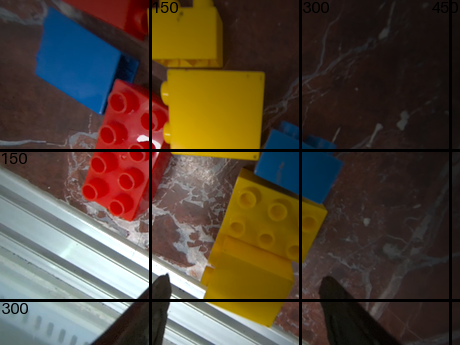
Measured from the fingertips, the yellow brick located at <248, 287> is 6mm away.
